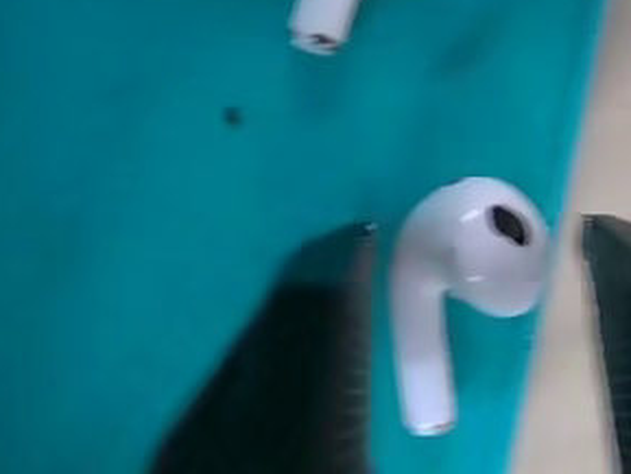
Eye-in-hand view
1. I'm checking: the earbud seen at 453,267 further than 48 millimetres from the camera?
yes
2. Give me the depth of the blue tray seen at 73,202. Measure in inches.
Estimated at 3.8 inches.
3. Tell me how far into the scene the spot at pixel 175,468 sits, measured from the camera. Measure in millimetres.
That's 68 millimetres.
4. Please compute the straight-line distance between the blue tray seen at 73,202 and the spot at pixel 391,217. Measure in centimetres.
The distance is about 4.1 centimetres.
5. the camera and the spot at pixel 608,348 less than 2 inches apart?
no
